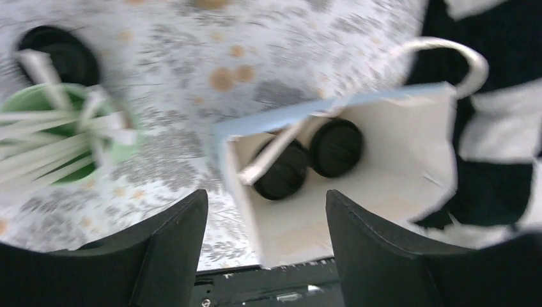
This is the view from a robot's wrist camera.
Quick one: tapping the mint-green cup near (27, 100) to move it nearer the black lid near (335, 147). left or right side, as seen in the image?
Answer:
left
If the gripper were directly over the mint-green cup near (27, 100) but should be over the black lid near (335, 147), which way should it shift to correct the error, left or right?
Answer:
right
